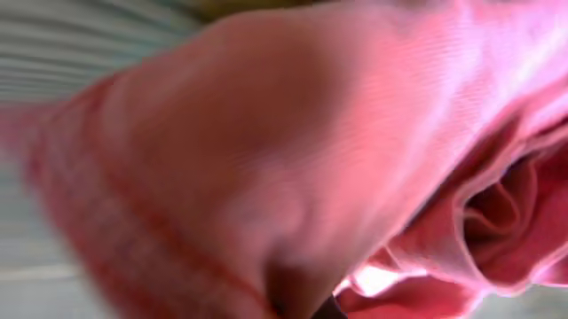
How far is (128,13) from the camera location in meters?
0.10

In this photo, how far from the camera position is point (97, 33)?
0.10 meters

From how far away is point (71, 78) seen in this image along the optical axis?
108 millimetres

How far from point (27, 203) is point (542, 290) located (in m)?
0.43

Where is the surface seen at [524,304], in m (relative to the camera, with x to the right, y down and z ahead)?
(0.257, 0.155, 0.307)

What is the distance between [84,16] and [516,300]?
0.42 metres

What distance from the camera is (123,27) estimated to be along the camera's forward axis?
99 mm

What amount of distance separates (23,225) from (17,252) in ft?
0.09

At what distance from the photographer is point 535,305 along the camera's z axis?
0.31 metres

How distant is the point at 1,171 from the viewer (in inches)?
5.13

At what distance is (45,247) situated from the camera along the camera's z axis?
16.7 centimetres

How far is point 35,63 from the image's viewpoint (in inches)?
4.06

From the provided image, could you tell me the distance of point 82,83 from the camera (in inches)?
4.29

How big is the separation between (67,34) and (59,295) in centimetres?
19.1

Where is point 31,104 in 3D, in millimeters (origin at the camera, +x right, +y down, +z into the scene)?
(-100, -22, 112)

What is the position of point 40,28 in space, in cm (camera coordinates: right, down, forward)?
(-8.3, -4.4, 9.6)
